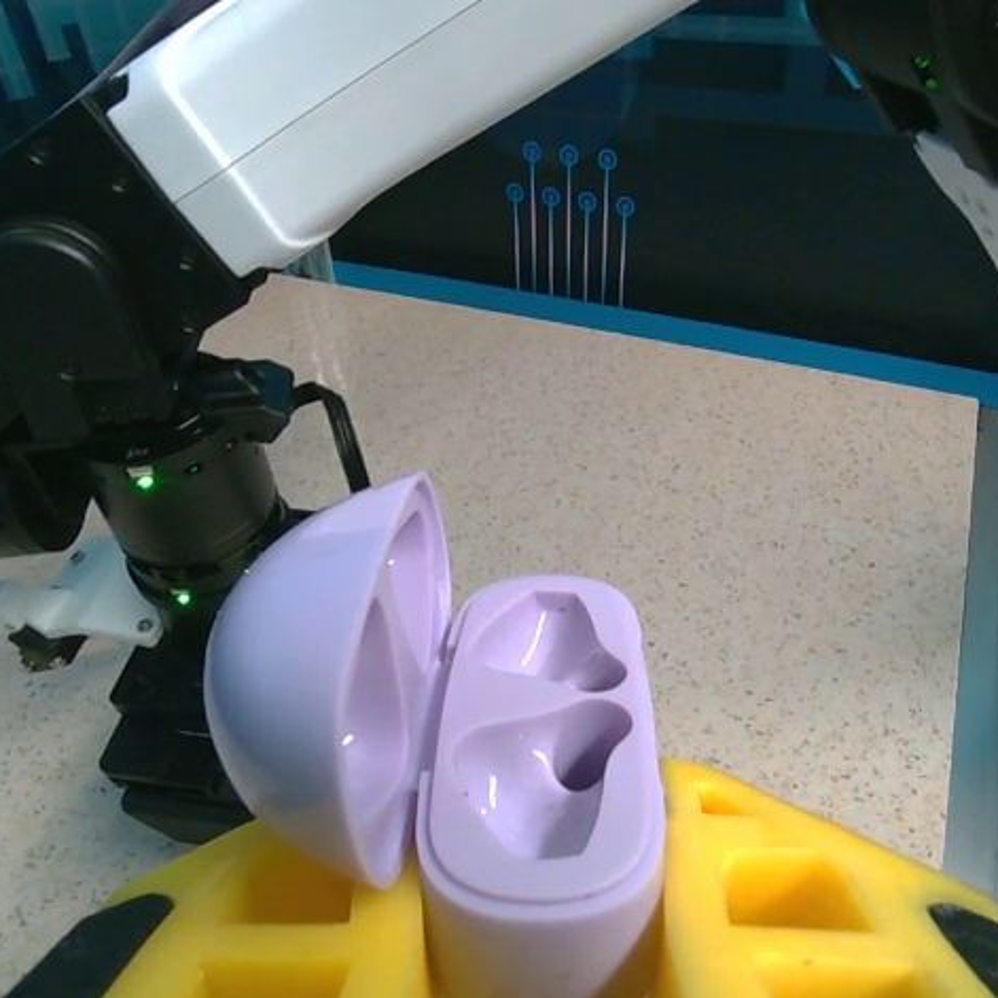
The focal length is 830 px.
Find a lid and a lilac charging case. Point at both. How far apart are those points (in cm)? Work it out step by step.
Lid: pixel (327, 636), depth ≈ 6.1 cm
Lilac charging case: pixel (382, 729), depth ≈ 6.9 cm
Difference across the image ≈ 0.9 cm
Depth difference = 6.9 − 6.1 = 0.8 cm
Total distance = √(difference across the image² + depth difference²) = √(0.9² + 0.8²) = 1.2 cm
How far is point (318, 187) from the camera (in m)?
0.206
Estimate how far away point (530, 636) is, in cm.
9.1
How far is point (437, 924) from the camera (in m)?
0.061
